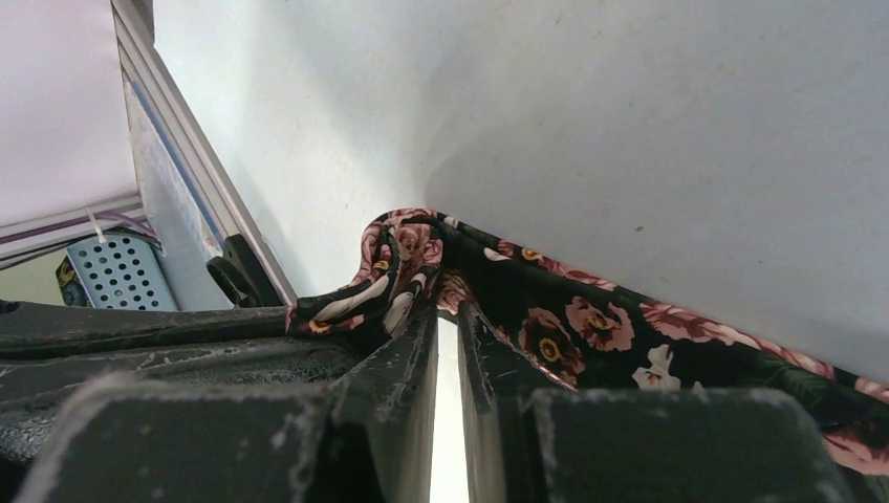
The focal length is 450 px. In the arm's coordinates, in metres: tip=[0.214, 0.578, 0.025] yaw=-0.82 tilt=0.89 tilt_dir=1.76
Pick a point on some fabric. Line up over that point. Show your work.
Fabric: at (603, 337)
Going straight down, the gripper lands at: (446, 306)
Error right in the image: about 0.053 m
Error up in the image: about 0.014 m, ignoring height (the point only appears below the landing spot because of the viewpoint)
Image right, in the arm's axes = (cos(yaw), sin(yaw)) = (cos(-0.82), sin(-0.82)) = (0.682, -0.731)
Image up, in the arm's axes = (-sin(yaw), cos(yaw)) = (0.731, 0.682)
Move = error right * image right + error up * image up = 0.053 * (0.682, -0.731) + 0.014 * (0.731, 0.682) = (0.046, -0.029) m
New position = tip + move = (0.214, 0.578) + (0.046, -0.029) = (0.260, 0.549) m
Length of the move = sqrt(0.046^2 + (-0.029)^2) = 0.054 m
Lined up before the move (within 0.02 m)? 0.054 >= 0.02, so no
